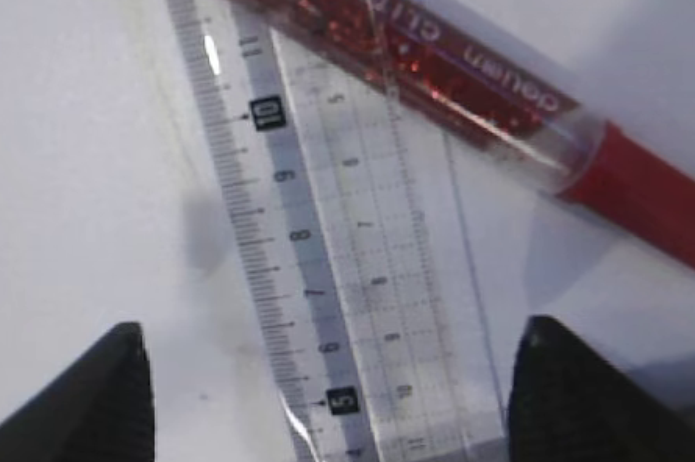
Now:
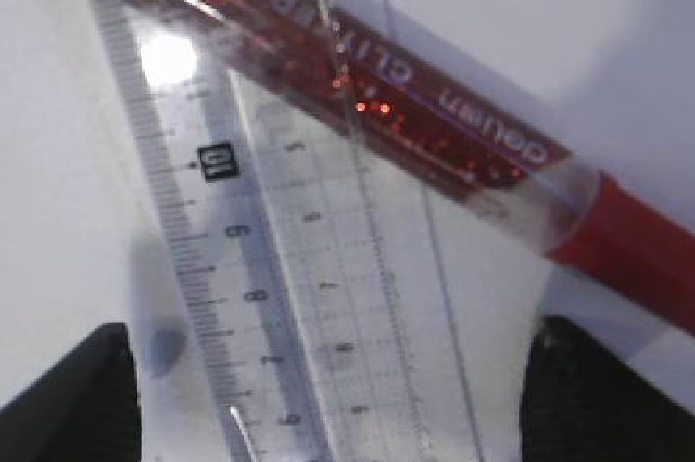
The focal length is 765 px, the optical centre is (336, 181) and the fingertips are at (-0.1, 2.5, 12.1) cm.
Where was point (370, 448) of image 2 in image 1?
[401, 372]
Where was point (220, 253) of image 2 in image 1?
[269, 196]
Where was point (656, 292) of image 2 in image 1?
[657, 225]
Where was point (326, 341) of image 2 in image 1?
[362, 275]
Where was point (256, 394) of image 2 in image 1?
[299, 324]
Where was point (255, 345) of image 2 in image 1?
[299, 280]
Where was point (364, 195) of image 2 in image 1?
[397, 142]
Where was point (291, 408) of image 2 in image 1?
[330, 337]
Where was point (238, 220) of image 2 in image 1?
[285, 166]
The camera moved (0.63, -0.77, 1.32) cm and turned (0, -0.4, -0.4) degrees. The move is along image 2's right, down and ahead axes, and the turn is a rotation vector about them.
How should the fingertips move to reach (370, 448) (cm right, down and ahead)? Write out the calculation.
In image 1: (401, 372)
Lens distortion: small
Corrected for the turn = (401, 372) rotated by (0, 0.4, 0.4) degrees = (405, 373)
Parallax in y = 373 - 448 = -75 px
Pixels from centre = 373 - 181 = 192 px
Depth = (focal length · move down - pixels from centre · move ahead) / parallax = (765 · (-0.77) - 192 · 1.32) / (-75) = (-589.05 - 253.44) / (-75) = -842.49 / (-75) = 11.2 cm
Right of the camera = (x - centre x) · depth / focal length = (370 - 336) · 11.2 / 765 = 0.5 cm
Down from the camera = (y - centre y) · depth / focal length = (448 - 181) · 11.2 / 765 = 3.9 cm
From the fingertips = (right, down, depth) - fingertips = (0.5, 3.9, 11.2) - (-0.1, 2.5, 12.1) = (0.6, 1.4, -0.9) cm
Would closing now pinch that exact spot? yes
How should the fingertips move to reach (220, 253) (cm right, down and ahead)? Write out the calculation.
In image 1: (269, 196)
Lens distortion: small
Corrected for the turn = (269, 196) rotated by (0, 0.4, 0.4) degrees = (274, 196)
Parallax in y = 196 - 253 = -57 px
Pixels from centre = 196 - 181 = 15 px
Depth = (focal length · move down - pixels from centre · move ahead) / parallax = (765 · (-0.77) - 15 · 1.32) / (-57) = (-589.05 - 19.8) / (-57) = -608.85 / (-57) = 10.7 cm
Right of the camera = (x - centre x) · depth / focal length = (220 - 336) · 10.7 / 765 = -1.6 cm
Down from the camera = (y - centre y) · depth / focal length = (253 - 181) · 10.7 / 765 = 1.0 cm
From the fingertips = (right, down, depth) - fingertips = (-1.6, 1.0, 10.7) - (-0.1, 2.5, 12.1) = (-1.5, -1.5, -1.4) cm
Would closing now pinch that exact spot? no
